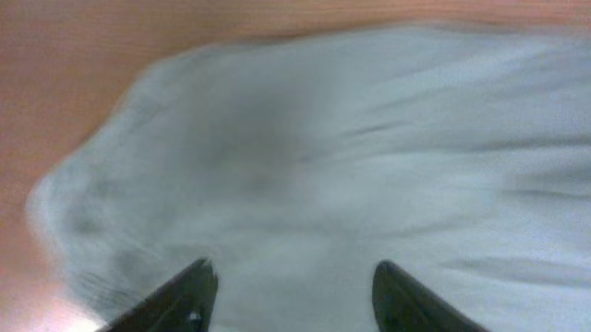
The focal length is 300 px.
I need to line up with the blurred grey fabric at (305, 158). How far sideways? Answer: 0.3 in to the right.
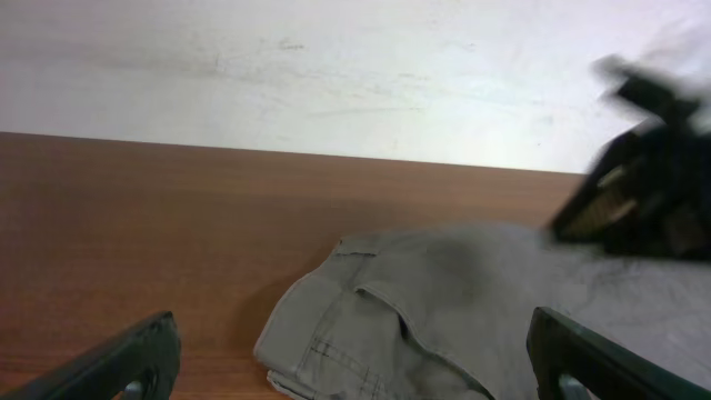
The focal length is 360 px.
I need to line up with the shorts at (422, 311). How far sideways? Answer: 2.4 in to the right.
